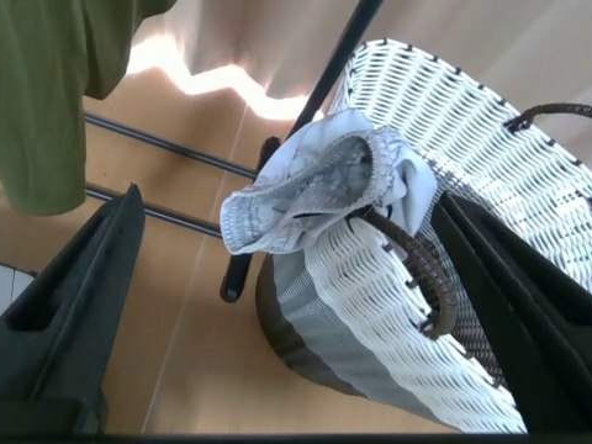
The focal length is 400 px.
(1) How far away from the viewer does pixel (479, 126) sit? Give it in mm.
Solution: Pixel (479, 126) sits about 556 mm away.
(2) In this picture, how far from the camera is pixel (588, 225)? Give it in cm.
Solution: Approximately 52.3 cm.
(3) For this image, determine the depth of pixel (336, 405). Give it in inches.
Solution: About 29.2 in from the camera.
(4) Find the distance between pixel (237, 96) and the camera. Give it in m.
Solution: It's roughly 0.881 m from the lens.
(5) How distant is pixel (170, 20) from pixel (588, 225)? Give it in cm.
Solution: 79.3 cm or so.
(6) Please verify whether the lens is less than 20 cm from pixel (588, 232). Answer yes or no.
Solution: No
